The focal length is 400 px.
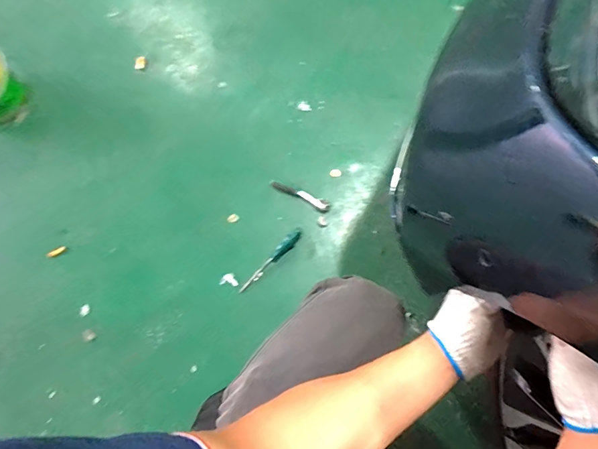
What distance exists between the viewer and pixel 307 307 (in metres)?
0.550

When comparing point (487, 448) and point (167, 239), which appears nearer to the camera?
point (487, 448)

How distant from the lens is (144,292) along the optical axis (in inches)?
34.98

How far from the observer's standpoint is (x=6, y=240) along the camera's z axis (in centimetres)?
95.7

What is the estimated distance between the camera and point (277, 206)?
926mm

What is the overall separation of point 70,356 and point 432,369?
2.445 feet

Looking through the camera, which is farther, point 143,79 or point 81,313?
point 143,79

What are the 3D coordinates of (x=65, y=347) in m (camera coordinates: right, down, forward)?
(-0.478, 0.253, 0.864)

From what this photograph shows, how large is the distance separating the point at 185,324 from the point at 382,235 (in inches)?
18.20

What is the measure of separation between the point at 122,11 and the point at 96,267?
661 mm

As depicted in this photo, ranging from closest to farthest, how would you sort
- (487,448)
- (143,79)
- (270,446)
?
1. (270,446)
2. (487,448)
3. (143,79)

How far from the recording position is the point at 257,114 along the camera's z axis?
101.3 cm

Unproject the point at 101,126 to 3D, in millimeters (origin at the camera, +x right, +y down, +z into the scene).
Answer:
(-516, -258, 1097)

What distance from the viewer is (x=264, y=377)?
479 mm

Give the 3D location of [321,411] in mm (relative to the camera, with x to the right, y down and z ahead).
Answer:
(25, 196, 419)

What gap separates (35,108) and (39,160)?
14.4cm

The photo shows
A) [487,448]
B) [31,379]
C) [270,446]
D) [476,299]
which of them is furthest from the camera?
[31,379]

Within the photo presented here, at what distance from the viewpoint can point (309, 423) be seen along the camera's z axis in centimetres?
40.9

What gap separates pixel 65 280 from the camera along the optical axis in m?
0.917

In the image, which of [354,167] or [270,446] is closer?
[270,446]

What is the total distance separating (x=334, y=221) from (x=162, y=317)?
0.420 metres

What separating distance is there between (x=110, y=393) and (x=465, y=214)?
75.2cm

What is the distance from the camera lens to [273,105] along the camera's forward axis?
39.40 inches
